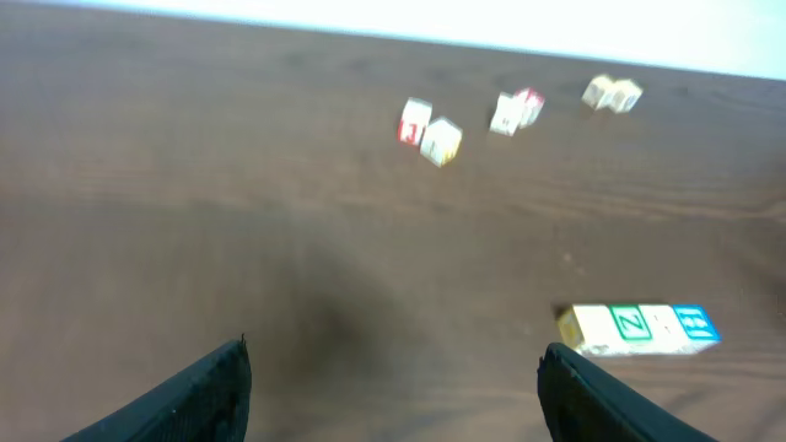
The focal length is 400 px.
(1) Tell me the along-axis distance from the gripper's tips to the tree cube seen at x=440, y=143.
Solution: It's 342 mm.
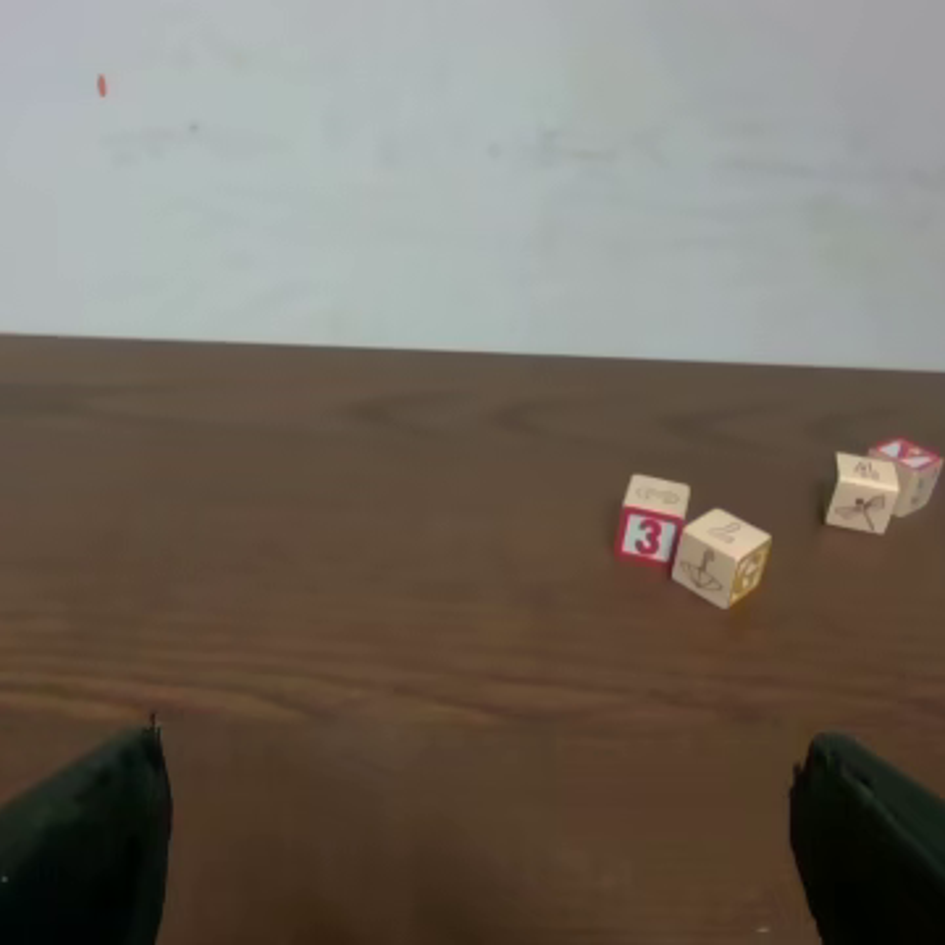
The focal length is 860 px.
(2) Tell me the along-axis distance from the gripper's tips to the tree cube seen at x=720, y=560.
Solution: It's 253 mm.
